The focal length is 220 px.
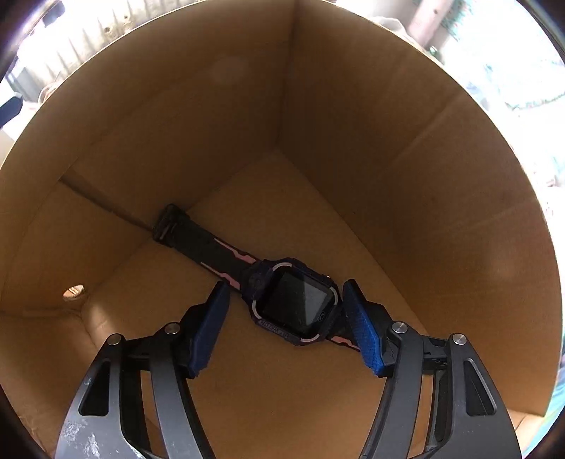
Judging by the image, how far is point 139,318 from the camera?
117mm

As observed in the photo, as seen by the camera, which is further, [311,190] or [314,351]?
[311,190]

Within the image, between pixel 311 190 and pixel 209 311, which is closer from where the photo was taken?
pixel 209 311

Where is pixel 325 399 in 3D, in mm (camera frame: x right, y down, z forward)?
(26, 122, 122)

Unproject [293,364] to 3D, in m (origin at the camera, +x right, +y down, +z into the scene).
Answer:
(0.003, 0.089, 0.126)

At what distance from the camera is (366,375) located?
0.425 ft

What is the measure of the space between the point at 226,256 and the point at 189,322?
5.4cm

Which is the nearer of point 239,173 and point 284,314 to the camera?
point 284,314

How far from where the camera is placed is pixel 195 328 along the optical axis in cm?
7.5

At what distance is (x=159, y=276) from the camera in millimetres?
126

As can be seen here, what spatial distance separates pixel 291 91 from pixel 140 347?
14.5cm

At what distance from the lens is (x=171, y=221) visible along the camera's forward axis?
0.124 m

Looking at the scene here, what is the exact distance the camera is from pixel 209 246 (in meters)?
0.127

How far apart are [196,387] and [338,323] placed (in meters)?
0.111

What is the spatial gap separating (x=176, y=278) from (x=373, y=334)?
4.75 inches

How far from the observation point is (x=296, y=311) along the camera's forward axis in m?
0.119

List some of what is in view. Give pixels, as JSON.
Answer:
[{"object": "black smartwatch", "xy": [295, 304]}, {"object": "brown cardboard box", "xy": [388, 158]}]

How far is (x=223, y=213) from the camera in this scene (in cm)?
14.1
